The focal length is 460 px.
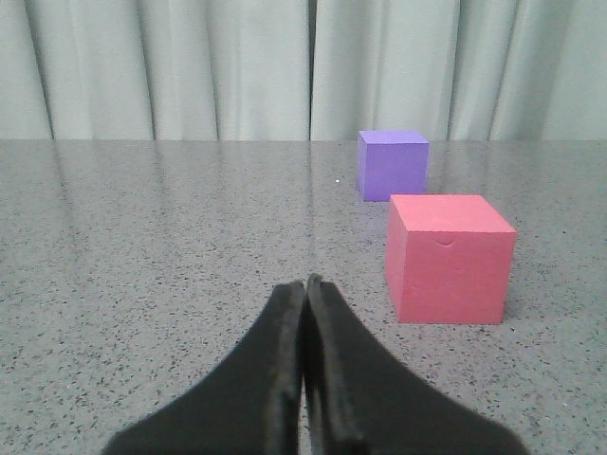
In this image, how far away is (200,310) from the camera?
0.955 feet

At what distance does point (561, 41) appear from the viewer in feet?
2.239

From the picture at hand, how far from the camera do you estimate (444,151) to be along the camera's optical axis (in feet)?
2.173

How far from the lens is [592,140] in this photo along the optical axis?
2.344ft

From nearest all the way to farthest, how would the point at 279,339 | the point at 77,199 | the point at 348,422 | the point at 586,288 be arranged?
the point at 348,422
the point at 279,339
the point at 586,288
the point at 77,199

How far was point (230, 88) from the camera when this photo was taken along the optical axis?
713 millimetres

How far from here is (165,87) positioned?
71.0 cm

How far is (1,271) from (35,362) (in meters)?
0.124

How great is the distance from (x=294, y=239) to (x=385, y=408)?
0.323 meters

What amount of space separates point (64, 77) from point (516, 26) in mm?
661

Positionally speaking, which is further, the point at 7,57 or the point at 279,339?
the point at 7,57

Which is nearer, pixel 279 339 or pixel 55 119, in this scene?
pixel 279 339

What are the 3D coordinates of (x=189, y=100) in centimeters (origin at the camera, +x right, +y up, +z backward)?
(-17.4, 16.1, -70.5)

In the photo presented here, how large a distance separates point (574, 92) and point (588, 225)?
381mm

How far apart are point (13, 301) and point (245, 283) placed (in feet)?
0.484

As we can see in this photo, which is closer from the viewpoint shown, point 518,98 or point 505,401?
point 505,401

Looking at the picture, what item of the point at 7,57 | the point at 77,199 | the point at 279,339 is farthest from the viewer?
the point at 7,57

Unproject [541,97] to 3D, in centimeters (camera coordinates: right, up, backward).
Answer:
(36.0, 16.6, -71.3)

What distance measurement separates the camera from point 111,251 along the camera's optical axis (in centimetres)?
36.9

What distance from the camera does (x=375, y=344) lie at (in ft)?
0.283

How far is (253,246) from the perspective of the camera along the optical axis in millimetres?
375

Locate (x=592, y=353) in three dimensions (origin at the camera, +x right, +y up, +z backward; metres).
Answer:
(0.155, -0.079, -0.252)

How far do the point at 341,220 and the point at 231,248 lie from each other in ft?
0.359
